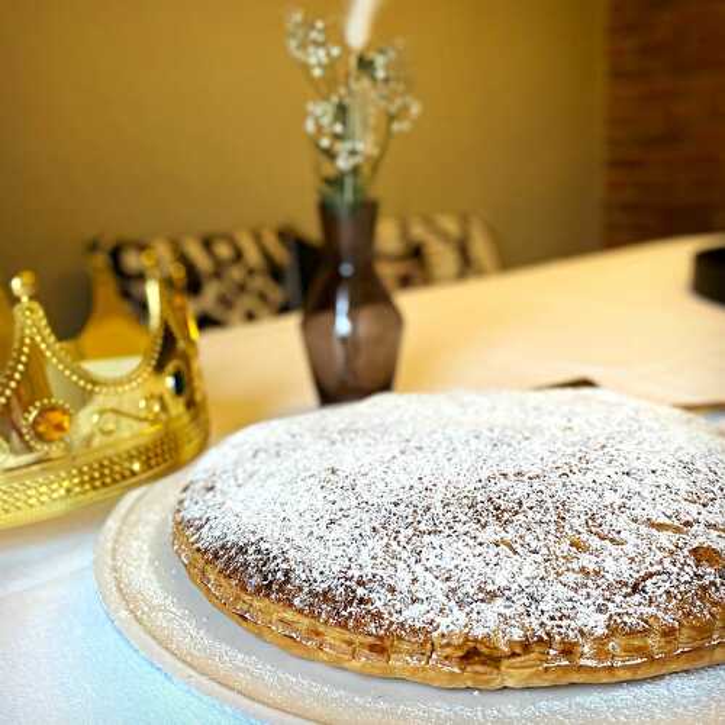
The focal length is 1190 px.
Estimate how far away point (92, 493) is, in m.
0.828
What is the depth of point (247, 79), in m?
2.246
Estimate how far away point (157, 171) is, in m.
2.147
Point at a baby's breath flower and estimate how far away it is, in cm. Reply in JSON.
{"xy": [350, 103], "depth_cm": 95.5}
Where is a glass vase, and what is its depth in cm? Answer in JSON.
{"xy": [350, 311], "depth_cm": 101.6}
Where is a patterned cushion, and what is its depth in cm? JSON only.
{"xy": [215, 273], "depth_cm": 205.3}
